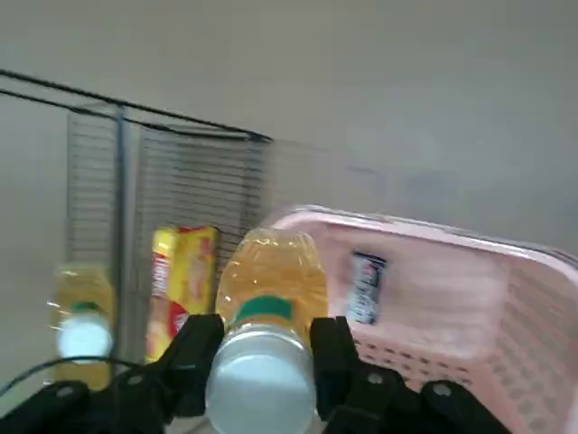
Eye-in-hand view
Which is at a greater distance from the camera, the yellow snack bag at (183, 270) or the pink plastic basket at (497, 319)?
yellow snack bag
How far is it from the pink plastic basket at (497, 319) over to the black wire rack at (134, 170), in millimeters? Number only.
579
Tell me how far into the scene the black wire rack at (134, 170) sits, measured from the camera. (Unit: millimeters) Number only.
588
